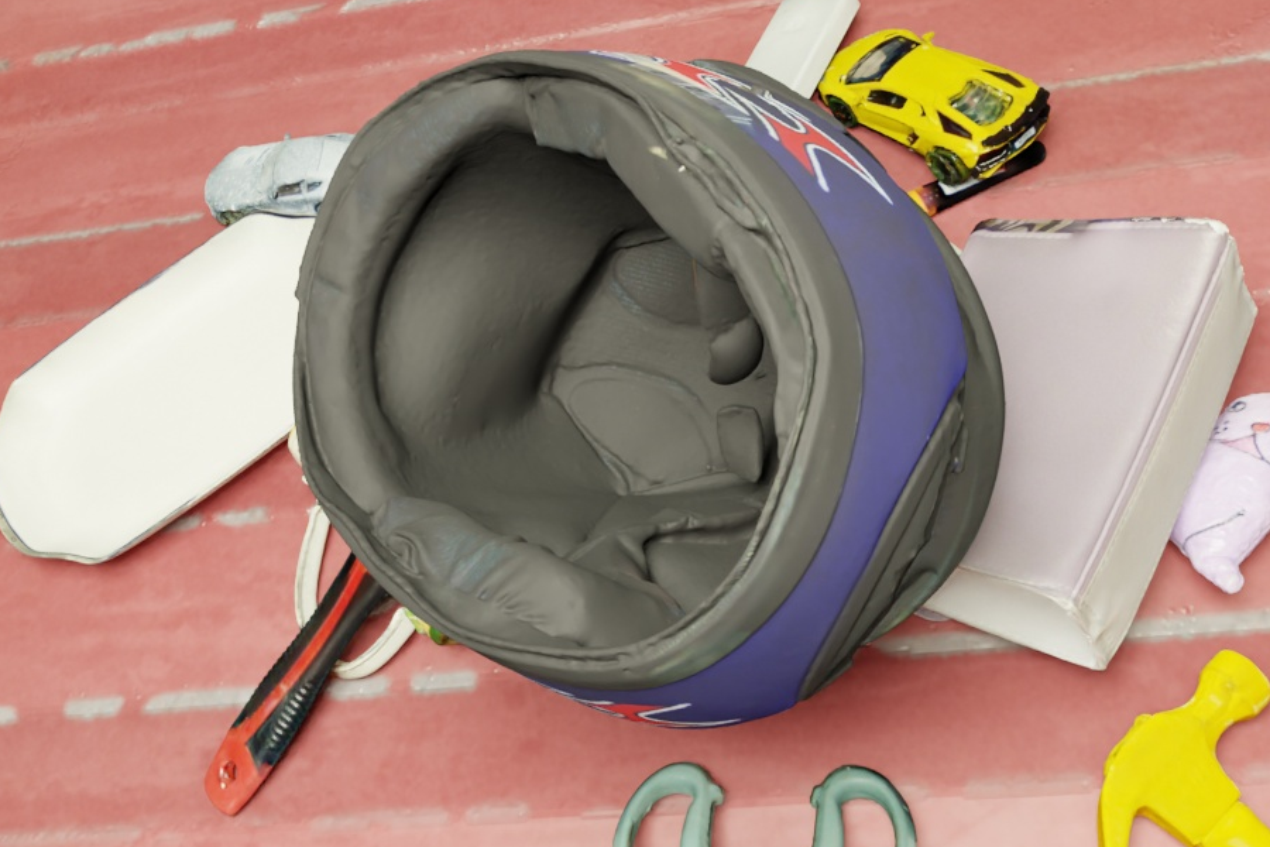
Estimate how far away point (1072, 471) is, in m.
0.570
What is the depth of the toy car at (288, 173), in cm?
84.6
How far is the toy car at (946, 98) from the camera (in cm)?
75.5
